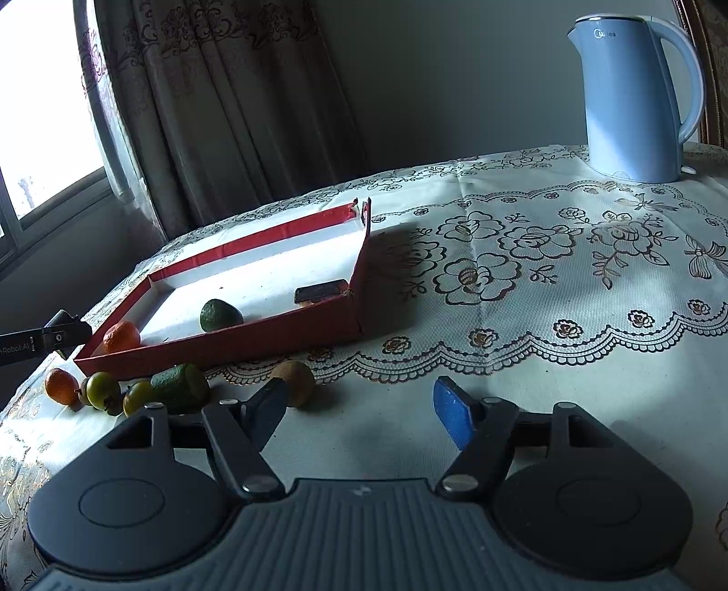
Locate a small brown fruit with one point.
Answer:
(296, 381)

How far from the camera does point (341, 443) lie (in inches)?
6.22

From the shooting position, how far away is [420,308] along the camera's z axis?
9.05 inches

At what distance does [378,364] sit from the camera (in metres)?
0.196

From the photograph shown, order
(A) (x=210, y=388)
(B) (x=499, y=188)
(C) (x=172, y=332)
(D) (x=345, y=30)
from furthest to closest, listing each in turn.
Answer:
(D) (x=345, y=30), (B) (x=499, y=188), (C) (x=172, y=332), (A) (x=210, y=388)

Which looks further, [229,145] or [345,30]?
[345,30]

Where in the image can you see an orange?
[62,387]

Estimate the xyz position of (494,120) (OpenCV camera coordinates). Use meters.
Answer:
(0.441, -0.597, 0.942)

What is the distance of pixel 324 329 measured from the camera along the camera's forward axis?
21.7cm

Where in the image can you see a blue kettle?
(637,91)

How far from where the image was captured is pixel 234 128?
85.8cm

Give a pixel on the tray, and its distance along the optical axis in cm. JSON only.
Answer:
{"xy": [255, 339], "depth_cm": 22.0}

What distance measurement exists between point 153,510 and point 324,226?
350 millimetres

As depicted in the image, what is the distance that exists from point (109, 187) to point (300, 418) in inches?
39.48

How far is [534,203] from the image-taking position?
1.063ft

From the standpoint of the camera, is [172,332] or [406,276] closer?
[406,276]

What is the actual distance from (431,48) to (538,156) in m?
0.744

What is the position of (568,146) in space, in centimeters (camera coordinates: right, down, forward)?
(37.4, -27.9, 47.9)

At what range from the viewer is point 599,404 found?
126 millimetres

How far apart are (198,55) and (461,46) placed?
2.679 feet

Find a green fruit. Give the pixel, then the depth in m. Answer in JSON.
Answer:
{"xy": [182, 387], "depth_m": 0.195}

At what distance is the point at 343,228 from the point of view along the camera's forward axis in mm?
369
